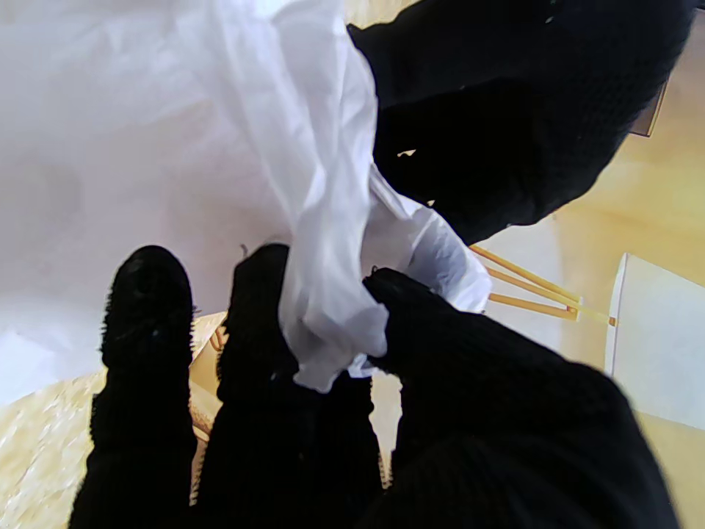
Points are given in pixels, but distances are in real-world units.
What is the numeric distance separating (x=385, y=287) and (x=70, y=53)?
0.472ft

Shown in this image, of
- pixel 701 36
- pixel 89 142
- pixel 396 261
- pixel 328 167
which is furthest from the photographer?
pixel 701 36

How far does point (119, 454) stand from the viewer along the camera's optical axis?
9.0 cm

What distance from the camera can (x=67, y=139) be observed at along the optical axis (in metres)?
0.152

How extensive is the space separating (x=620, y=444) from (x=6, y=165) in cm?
20.3

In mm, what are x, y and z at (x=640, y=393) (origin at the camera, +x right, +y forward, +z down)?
(324, 450, 145)

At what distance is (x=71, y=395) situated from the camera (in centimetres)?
32.1

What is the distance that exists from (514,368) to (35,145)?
0.594 ft

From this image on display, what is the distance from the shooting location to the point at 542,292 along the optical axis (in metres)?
0.514

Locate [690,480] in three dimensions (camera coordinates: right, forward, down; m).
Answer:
(0.345, 0.406, 0.220)

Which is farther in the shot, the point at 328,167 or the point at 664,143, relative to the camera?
the point at 664,143

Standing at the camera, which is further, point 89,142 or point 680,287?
point 680,287

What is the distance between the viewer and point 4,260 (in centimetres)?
16.9

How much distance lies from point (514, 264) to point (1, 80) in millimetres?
524

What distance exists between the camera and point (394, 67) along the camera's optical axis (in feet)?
0.338

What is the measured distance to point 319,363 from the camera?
0.284 feet

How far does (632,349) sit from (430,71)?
0.507 meters

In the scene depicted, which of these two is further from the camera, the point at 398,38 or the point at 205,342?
the point at 205,342

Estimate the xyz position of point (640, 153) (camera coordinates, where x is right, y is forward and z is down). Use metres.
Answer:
(0.421, 0.584, -0.162)

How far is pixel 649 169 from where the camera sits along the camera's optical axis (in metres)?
0.574

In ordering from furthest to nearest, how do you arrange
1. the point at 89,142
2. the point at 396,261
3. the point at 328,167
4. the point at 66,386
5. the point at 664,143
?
the point at 664,143, the point at 66,386, the point at 89,142, the point at 396,261, the point at 328,167

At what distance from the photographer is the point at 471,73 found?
10.4 cm

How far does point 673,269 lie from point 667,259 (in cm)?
1.4
